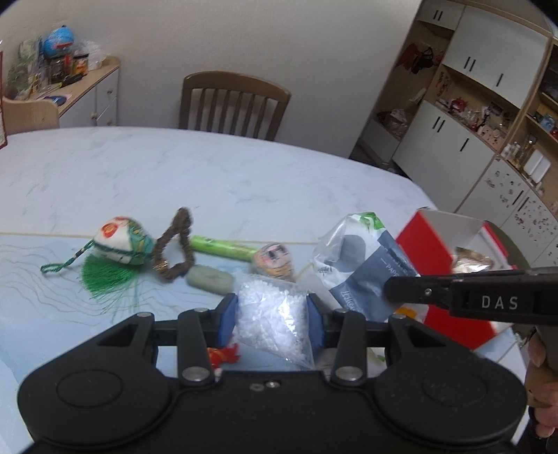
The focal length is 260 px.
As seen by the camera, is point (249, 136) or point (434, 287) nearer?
point (434, 287)

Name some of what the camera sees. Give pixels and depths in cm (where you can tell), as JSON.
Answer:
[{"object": "red keychain", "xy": [221, 354], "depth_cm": 21.8}, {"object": "green tube", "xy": [223, 246], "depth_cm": 30.2}, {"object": "green-tasselled sachet", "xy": [122, 244], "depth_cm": 22.7}, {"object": "grey-green stone", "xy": [209, 279], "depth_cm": 26.5}, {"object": "painted egg", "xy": [274, 260], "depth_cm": 28.9}, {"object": "brown bead bracelet", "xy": [174, 244]}]

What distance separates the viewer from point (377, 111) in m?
2.706

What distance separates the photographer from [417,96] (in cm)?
208.7

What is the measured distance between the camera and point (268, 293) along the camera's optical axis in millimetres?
153

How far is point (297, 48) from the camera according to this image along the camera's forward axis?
924 millimetres

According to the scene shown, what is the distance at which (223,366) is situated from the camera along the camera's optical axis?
0.723ft

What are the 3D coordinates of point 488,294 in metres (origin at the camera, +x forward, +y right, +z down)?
(0.087, 0.099, 0.026)

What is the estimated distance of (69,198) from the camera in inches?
11.43

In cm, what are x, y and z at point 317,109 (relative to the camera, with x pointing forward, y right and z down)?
(118.8, 22.3, -65.2)

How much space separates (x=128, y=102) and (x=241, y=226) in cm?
99.8

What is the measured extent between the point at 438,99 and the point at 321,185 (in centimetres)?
259.5

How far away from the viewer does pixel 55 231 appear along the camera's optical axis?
0.249 meters

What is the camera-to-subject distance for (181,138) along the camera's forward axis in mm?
473

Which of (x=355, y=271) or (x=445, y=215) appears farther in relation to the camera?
(x=445, y=215)

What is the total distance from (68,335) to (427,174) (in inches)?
104.37

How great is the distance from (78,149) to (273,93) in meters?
0.816

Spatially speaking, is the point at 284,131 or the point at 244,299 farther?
the point at 284,131
